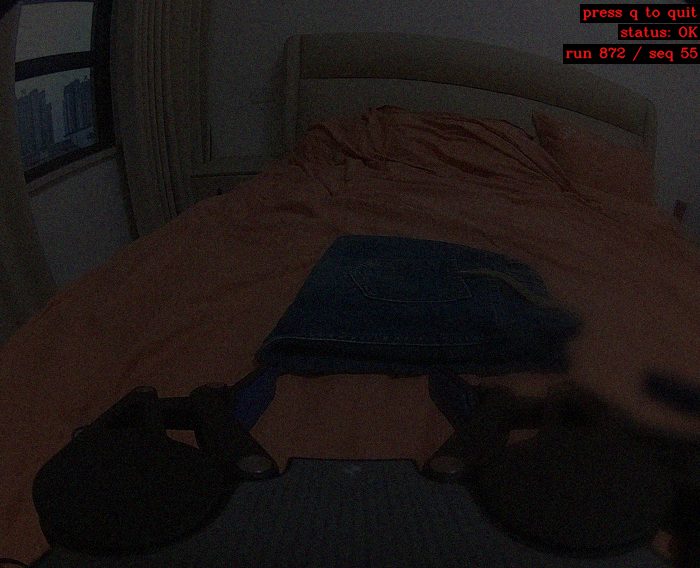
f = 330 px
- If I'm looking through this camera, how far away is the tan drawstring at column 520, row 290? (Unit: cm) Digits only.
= 33.6
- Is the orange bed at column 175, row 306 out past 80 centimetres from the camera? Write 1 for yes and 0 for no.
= 0
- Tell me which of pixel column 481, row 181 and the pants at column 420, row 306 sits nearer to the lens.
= pants at column 420, row 306
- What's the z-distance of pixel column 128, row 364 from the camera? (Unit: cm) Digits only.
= 25.3
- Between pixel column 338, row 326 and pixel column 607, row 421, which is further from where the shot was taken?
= pixel column 338, row 326
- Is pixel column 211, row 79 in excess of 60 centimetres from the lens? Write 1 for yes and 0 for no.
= 1
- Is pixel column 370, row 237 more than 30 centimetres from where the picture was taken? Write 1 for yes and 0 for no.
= 1
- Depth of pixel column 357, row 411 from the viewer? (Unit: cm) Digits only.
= 25.0
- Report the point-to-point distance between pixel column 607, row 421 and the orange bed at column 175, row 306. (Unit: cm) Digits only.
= 37.6
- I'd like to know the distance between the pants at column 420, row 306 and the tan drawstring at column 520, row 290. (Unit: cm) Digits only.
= 12.9
